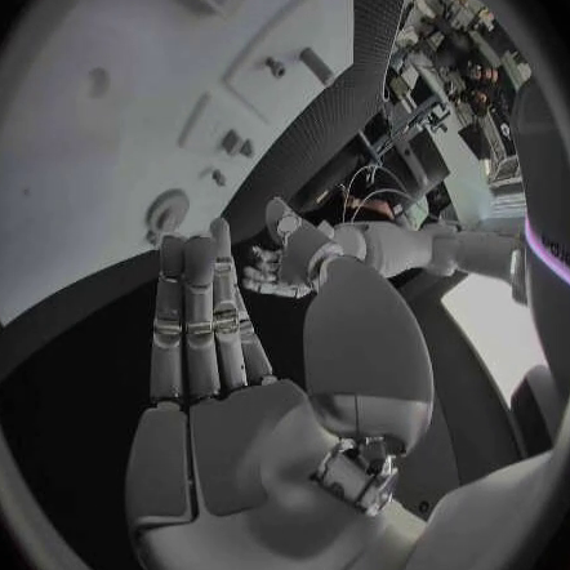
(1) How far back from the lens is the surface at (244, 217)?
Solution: 19.0 in.
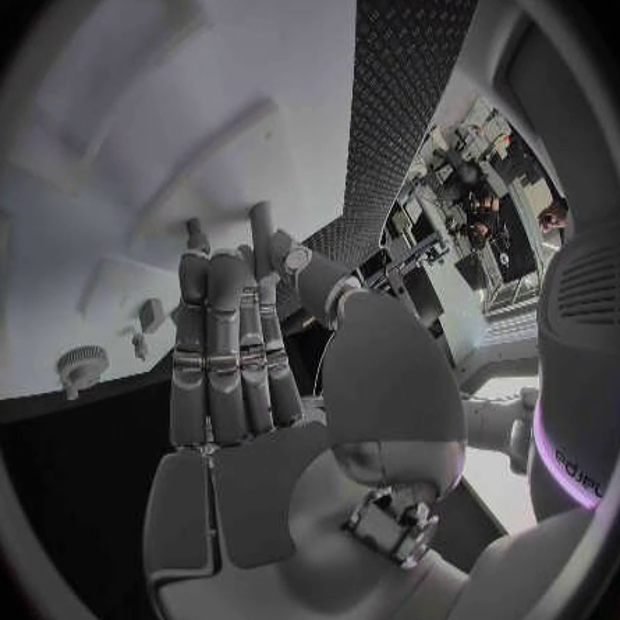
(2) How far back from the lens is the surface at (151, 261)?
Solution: 4.0 in.
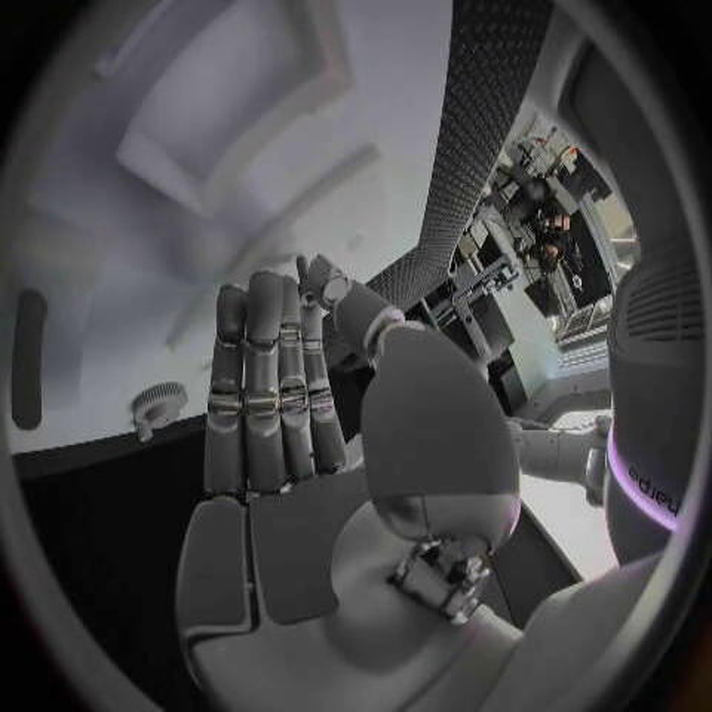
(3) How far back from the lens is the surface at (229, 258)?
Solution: 3.8 in.
